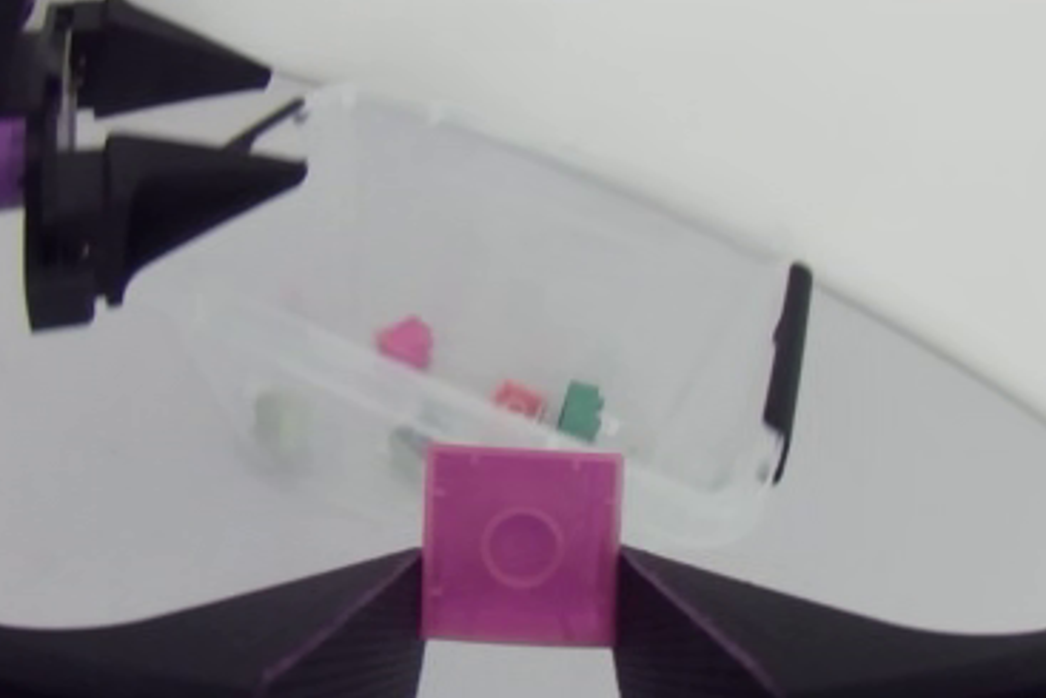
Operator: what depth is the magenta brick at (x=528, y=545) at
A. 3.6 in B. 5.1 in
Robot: A.
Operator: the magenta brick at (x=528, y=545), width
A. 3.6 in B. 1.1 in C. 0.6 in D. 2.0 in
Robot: B.
